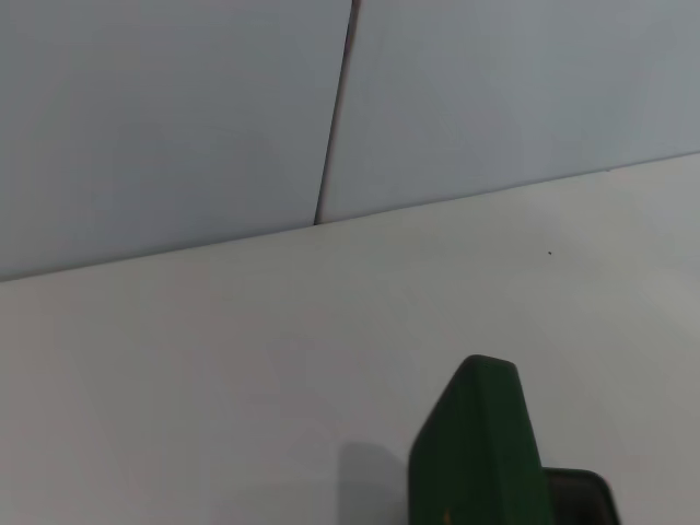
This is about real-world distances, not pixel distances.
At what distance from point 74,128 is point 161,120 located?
0.038m

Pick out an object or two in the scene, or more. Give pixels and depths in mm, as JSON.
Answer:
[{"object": "grey wall panels", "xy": [164, 109], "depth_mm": 310}]

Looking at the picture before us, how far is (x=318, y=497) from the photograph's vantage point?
264mm

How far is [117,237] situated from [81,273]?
0.025 metres

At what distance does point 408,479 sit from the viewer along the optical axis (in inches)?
10.66

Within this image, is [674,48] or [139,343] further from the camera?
[674,48]

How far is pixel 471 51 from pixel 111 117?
0.203 metres

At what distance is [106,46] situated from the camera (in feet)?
0.913

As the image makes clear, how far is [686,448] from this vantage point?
0.317 meters

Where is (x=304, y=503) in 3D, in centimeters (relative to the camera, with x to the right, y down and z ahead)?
(-1.5, 9.3, 26.1)

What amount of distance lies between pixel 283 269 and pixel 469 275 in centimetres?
11.1

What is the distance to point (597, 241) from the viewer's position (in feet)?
1.475

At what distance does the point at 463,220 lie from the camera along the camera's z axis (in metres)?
0.441

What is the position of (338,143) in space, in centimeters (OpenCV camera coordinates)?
(-0.2, -6.9, 37.6)

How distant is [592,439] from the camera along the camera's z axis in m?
0.312

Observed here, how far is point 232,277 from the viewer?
358 millimetres

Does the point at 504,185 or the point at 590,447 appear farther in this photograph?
the point at 504,185
